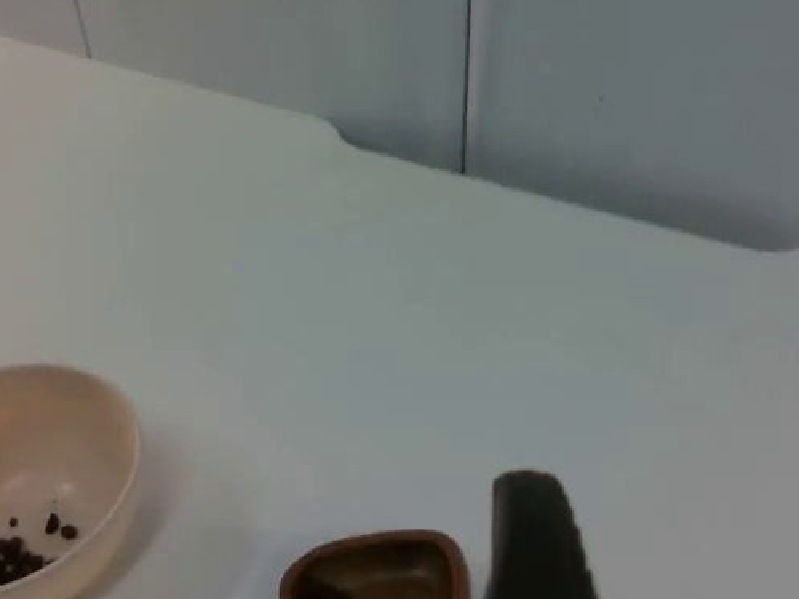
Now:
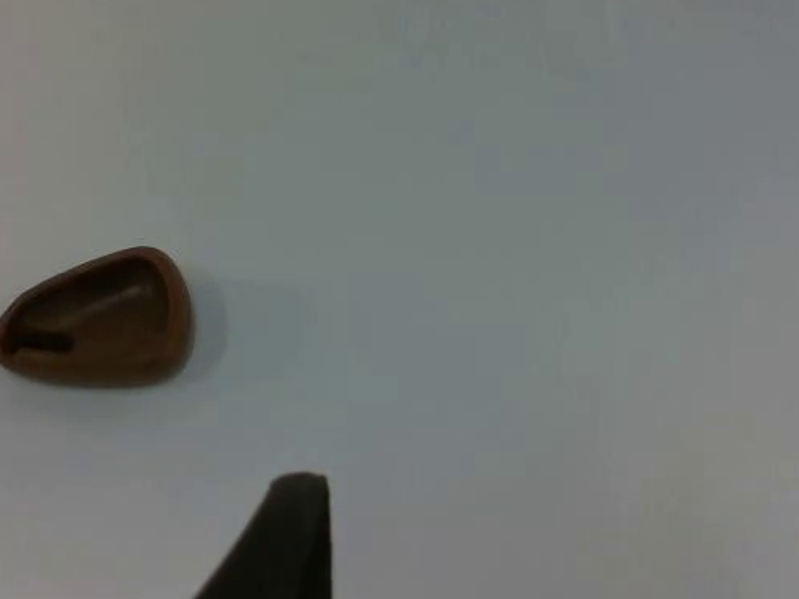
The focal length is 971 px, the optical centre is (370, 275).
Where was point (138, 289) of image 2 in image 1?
[424, 573]
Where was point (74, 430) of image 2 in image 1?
out of view
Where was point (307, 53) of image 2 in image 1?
[639, 359]
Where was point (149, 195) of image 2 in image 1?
[454, 467]
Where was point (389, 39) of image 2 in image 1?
[727, 366]
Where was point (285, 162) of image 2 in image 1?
[593, 472]
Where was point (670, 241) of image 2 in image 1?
out of view
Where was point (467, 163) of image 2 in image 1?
[788, 536]
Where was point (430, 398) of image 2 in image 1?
out of view
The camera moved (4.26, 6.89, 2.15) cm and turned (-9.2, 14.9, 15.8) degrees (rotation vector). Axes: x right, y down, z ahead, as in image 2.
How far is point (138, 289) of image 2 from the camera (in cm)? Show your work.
Same point in image 1: (424, 573)
Lens distortion: small
Corrected for the turn = (424, 573) rotated by (9.2, -14.9, -15.8) degrees = (231, 421)
Parallax in y = 421 - 289 = 132 px
Pixels from centre = 421 - 275 = 146 px
Depth = (focal length × move down - pixels from centre × move ahead) / parallax = (971 × 6.89 - 146 × 2.15) / 132 = (6690.19 - 313.9) / 132 = 6376.29 / 132 = 48.3 cm
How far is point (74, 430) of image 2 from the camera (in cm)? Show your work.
Same point in image 1: out of view, so can't triangulate
Estimated depth ≈ 44.9 cm
